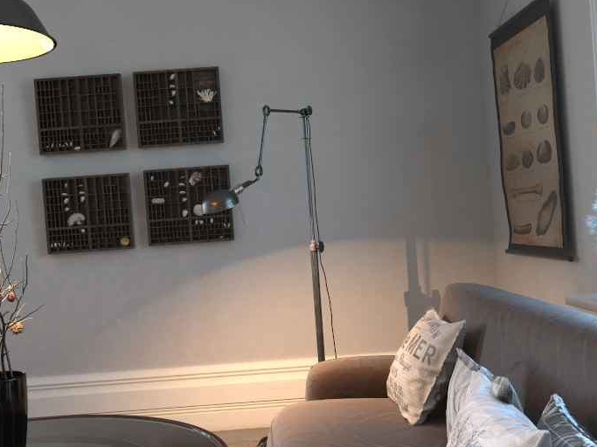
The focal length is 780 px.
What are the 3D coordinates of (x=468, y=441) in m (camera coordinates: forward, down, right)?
(1.67, 0.46, 0.36)

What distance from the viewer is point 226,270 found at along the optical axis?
427cm

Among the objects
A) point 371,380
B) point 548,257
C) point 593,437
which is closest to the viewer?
point 593,437

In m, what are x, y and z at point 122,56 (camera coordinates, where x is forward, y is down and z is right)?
(4.22, -0.92, -0.97)

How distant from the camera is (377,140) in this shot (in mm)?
4317

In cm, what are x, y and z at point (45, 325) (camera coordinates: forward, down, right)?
(420, 56, -139)

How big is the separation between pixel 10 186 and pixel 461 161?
8.19 ft

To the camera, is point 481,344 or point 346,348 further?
point 346,348

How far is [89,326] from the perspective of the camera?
166 inches

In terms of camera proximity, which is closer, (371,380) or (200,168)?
(371,380)

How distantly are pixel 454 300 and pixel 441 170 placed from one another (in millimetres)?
1518

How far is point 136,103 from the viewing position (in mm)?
4160

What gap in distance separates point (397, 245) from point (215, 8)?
5.43 ft

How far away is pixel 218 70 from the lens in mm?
4223

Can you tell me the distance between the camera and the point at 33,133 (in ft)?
13.8

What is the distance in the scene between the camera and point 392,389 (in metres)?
2.84

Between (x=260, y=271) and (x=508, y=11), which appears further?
(x=260, y=271)

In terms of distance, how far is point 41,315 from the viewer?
13.8ft

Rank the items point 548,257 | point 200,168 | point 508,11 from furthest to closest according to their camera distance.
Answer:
point 200,168
point 508,11
point 548,257

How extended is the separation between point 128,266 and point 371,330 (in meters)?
1.38

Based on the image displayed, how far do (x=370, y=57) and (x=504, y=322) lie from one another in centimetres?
229

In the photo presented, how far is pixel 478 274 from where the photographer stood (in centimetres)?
436

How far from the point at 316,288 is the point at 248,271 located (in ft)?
2.80
